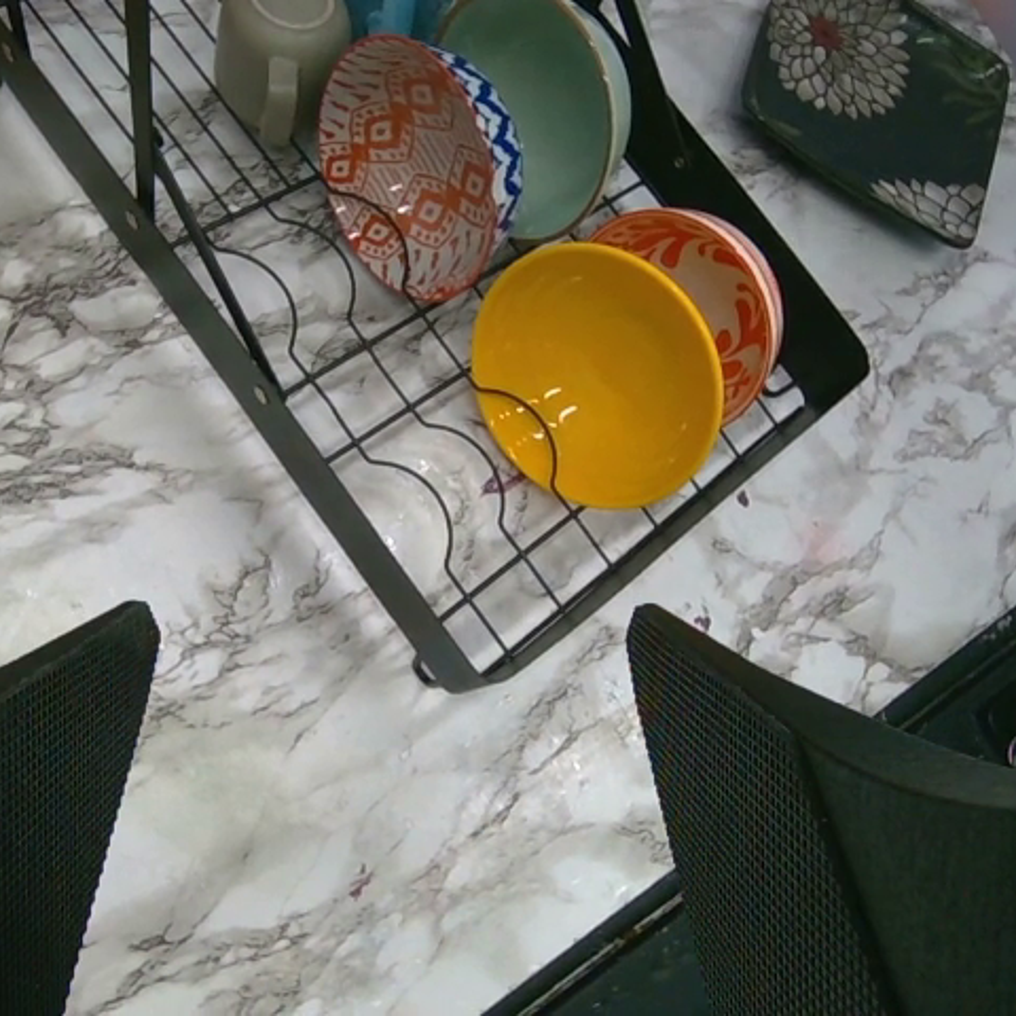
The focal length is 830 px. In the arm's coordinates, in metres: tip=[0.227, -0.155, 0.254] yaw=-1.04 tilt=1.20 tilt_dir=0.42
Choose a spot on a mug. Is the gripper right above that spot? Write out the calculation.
Mug: pixel (276, 60)
Going straight down, the gripper lands at: (274, 721)
Error right in the picture ~ -0.023 m
Error up in the picture ~ 0.289 m
Picture right, in the arm's axes = (cos(yaw), sin(yaw)) = (cos(-1.04), sin(-1.04)) = (0.506, -0.862)
Picture up, in the arm's axes = (-sin(yaw), cos(yaw)) = (0.862, 0.506)
Move = error right * picture right + error up * picture up = -0.023 * (0.506, -0.862) + 0.289 * (0.862, 0.506) = (0.237, 0.166) m
Target = tip + move = (0.227, -0.155) + (0.237, 0.166) = (0.464, 0.011) m
Length of the move = sqrt(0.237**2 + 0.166**2) = 0.289 m
Lined up (within 0.02 m)? 0.289 >= 0.02, so no
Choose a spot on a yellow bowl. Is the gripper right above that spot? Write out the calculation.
Yellow bowl: pixel (595, 375)
Going straight down, the gripper lands at: (274, 721)
Error right in the picture ~ 0.134 m
Error up in the picture ~ 0.155 m
Picture right, in the arm's axes = (cos(yaw), sin(yaw)) = (cos(-1.04), sin(-1.04)) = (0.506, -0.862)
Picture up, in the arm's axes = (-sin(yaw), cos(yaw)) = (0.862, 0.506)
Move = error right * picture right + error up * picture up = 0.134 * (0.506, -0.862) + 0.155 * (0.862, 0.506) = (0.201, -0.037) m
Target = tip + move = (0.227, -0.155) + (0.201, -0.037) = (0.428, -0.192) m
Length of the move = sqrt(0.201**2 + (-0.037)**2) = 0.204 m
Lined up (within 0.02 m)? 0.204 >= 0.02, so no
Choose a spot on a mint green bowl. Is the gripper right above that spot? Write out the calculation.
Mint green bowl: pixel (559, 109)
Going straight down, the gripper lands at: (274, 721)
Error right in the picture ~ 0.111 m
Error up in the picture ~ 0.278 m
Picture right, in the arm's axes = (cos(yaw), sin(yaw)) = (cos(-1.04), sin(-1.04)) = (0.506, -0.862)
Picture up, in the arm's axes = (-sin(yaw), cos(yaw)) = (0.862, 0.506)
Move = error right * picture right + error up * picture up = 0.111 * (0.506, -0.862) + 0.278 * (0.862, 0.506) = (0.296, 0.045) m
Target = tip + move = (0.227, -0.155) + (0.296, 0.045) = (0.523, -0.110) m
Length of the move = sqrt(0.296**2 + 0.045**2) = 0.299 m
Lined up (within 0.02 m)? 0.299 >= 0.02, so no
